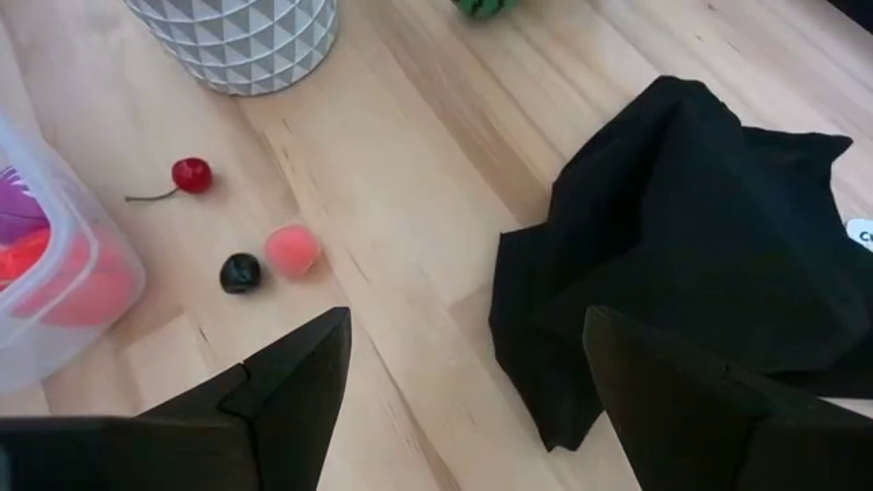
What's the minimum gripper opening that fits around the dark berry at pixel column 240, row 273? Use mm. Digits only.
23
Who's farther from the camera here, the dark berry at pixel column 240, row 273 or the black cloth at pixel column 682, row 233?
dark berry
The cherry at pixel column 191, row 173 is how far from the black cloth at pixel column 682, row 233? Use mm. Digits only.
281
